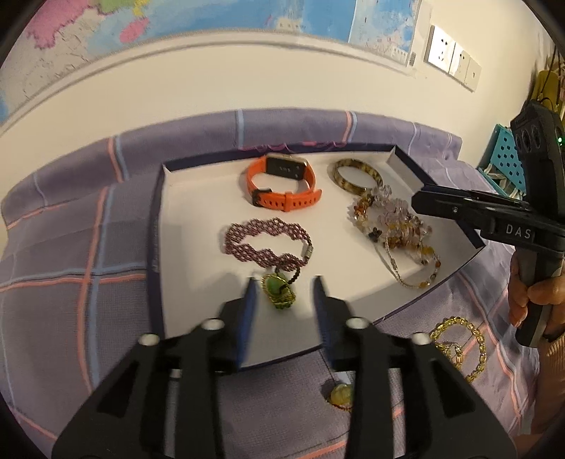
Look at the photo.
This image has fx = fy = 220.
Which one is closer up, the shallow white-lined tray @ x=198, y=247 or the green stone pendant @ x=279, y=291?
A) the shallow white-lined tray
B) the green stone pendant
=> B
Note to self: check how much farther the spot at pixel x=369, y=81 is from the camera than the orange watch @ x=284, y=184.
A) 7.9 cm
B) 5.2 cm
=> B
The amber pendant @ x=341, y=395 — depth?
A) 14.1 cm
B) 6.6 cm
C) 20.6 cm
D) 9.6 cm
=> D
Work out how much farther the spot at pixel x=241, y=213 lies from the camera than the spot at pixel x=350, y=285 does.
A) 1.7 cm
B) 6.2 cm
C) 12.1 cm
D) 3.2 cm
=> D
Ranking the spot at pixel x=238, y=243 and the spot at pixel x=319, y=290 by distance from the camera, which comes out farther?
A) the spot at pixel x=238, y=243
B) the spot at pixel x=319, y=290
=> A
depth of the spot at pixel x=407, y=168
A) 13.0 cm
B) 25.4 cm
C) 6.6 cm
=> B
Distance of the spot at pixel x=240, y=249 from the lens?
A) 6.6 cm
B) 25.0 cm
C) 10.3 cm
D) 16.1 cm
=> D
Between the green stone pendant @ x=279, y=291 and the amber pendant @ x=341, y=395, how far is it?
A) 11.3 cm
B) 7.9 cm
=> B
